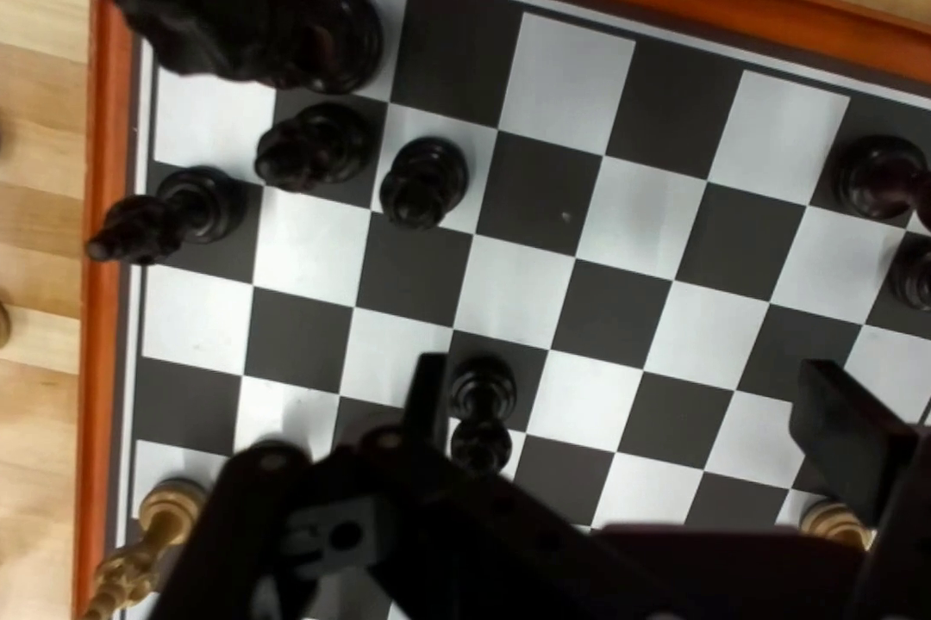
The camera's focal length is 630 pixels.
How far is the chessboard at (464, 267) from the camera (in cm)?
24.1
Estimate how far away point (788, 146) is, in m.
0.227
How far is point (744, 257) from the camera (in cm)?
24.0
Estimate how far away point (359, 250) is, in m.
0.240
